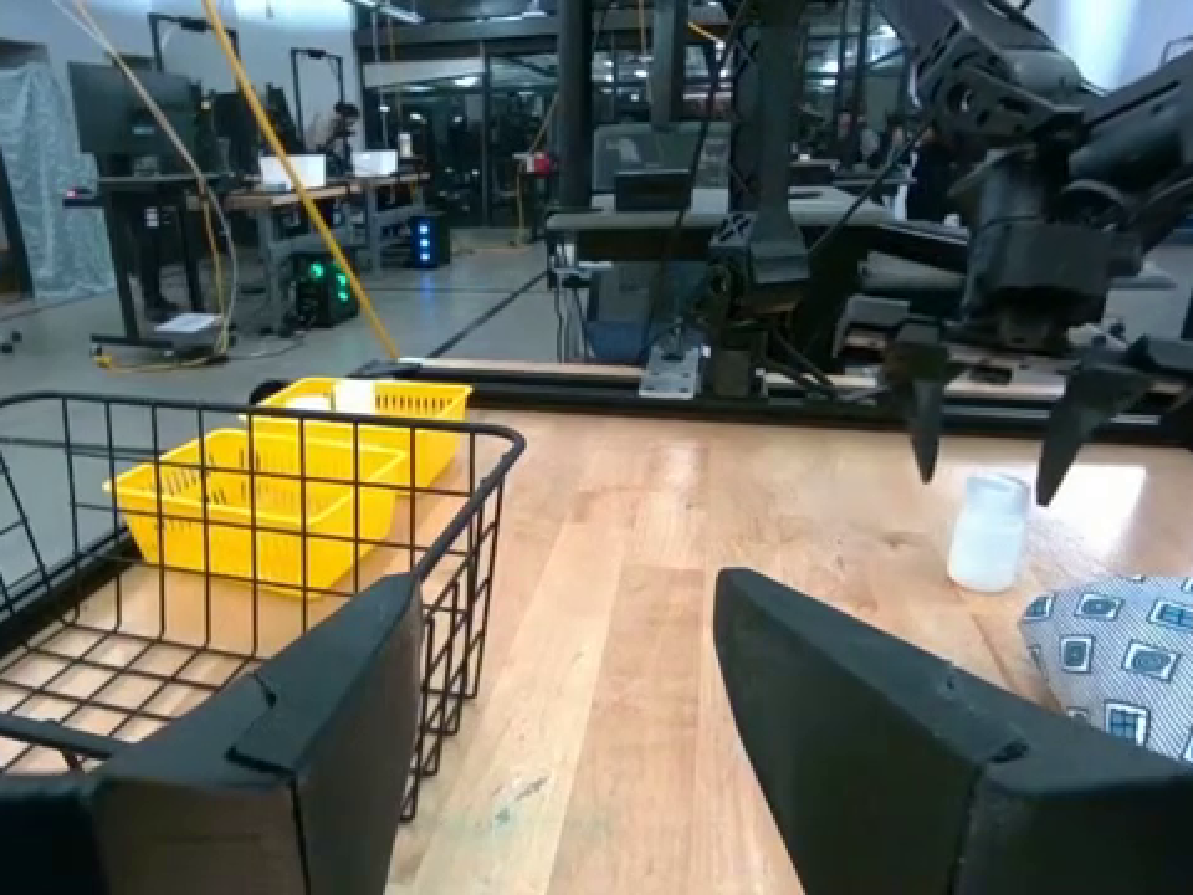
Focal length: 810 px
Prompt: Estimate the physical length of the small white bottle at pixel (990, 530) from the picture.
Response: 6.9 centimetres

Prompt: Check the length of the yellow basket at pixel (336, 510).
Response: 17.2 centimetres

